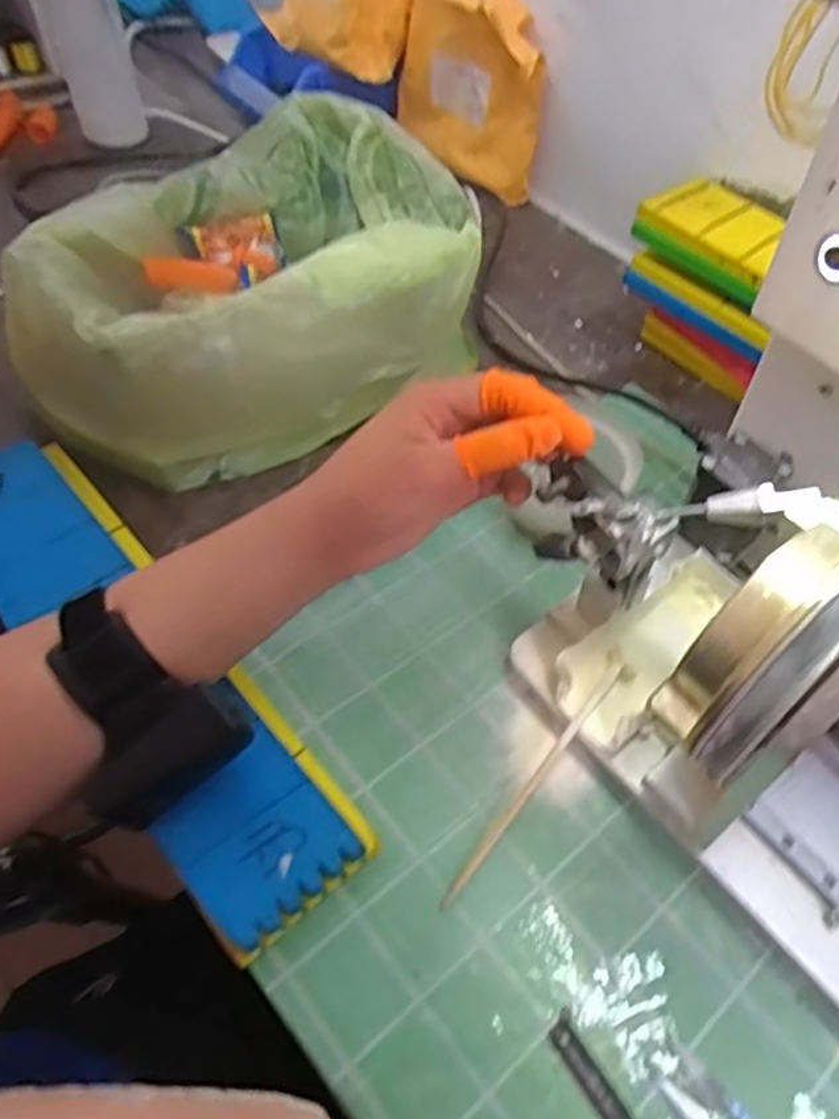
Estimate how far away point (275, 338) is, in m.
0.476
